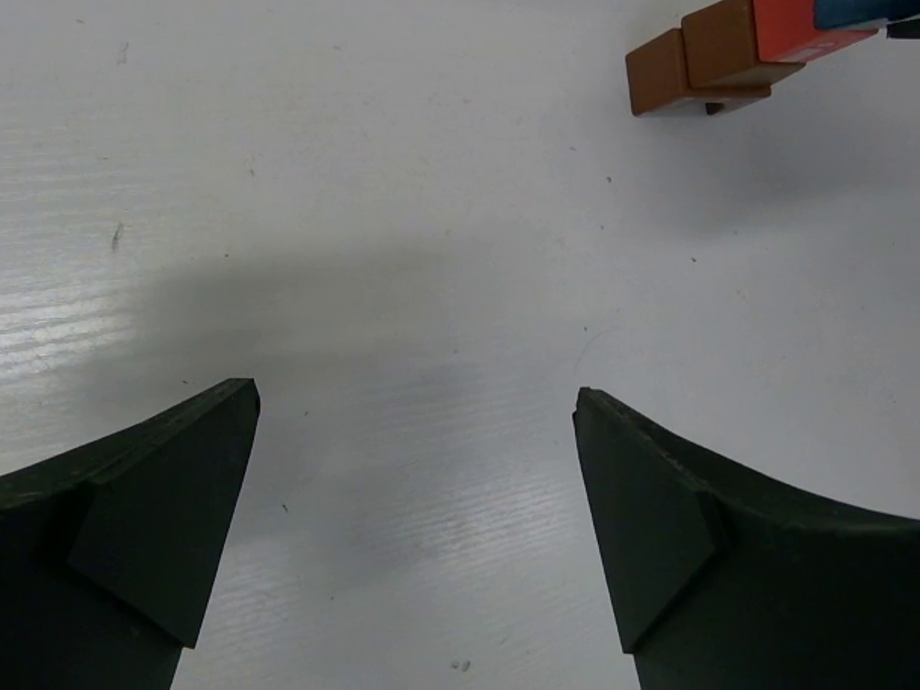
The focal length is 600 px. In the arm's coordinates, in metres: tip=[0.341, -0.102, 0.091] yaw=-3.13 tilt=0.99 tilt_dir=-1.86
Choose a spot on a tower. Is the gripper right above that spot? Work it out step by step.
Tower: at (740, 40)
Where the gripper would land: (331, 384)
Error right in the picture: about 0.151 m
Error up in the picture: about 0.138 m
Picture right, in the arm's axes = (cos(yaw), sin(yaw)) = (cos(-3.13), sin(-3.13)) = (-1.000, -0.012)
Picture up, in the arm's axes = (-sin(yaw), cos(yaw)) = (0.012, -1.000)
Move = error right * picture right + error up * picture up = 0.151 * (-1.000, -0.012) + 0.138 * (0.012, -1.000) = (-0.149, -0.140) m
Goal = tip + move = (0.341, -0.102) + (-0.149, -0.140) = (0.192, -0.242) m
Distance to move = sqrt((-0.149)^2 + (-0.140)^2) = 0.204 m
Lined up (within 0.02 m)? 0.204 >= 0.02, so no
